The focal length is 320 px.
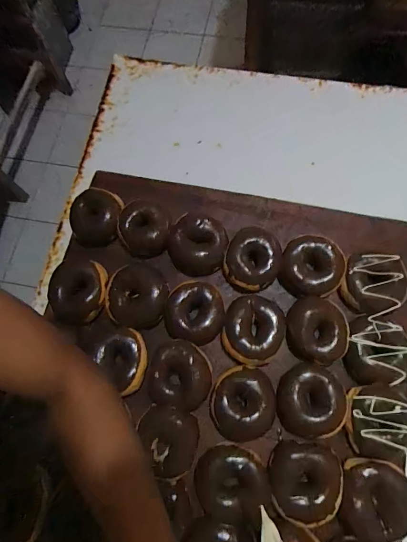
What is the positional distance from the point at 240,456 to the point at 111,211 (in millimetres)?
422

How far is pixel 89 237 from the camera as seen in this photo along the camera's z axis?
0.541 metres

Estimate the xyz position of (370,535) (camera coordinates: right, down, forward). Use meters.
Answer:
(0.212, 0.335, 0.405)

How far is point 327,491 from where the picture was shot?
0.411 meters

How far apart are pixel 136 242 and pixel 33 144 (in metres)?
1.352

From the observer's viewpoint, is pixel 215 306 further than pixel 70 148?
No

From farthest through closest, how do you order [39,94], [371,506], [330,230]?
[39,94] > [330,230] > [371,506]

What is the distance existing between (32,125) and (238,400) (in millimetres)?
1655

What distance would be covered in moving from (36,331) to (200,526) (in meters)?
0.335

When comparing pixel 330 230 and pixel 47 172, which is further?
pixel 47 172

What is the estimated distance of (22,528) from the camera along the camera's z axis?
42.5 cm

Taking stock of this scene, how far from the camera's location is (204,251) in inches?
20.25

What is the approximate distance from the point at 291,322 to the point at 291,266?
85 mm

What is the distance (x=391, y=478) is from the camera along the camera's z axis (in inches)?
16.21

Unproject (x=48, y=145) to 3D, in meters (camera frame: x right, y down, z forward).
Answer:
(-0.764, -0.616, 1.577)

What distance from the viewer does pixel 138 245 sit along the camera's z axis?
0.531 m

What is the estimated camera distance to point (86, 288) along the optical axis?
0.503 meters

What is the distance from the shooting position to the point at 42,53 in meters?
1.440

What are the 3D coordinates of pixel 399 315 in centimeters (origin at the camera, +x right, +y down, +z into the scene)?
(30.3, 6.9, 49.5)

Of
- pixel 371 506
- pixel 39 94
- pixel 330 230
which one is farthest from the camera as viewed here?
pixel 39 94

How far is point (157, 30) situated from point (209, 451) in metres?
1.794

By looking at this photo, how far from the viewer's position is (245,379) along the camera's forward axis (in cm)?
45.6

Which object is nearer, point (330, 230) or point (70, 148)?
point (330, 230)
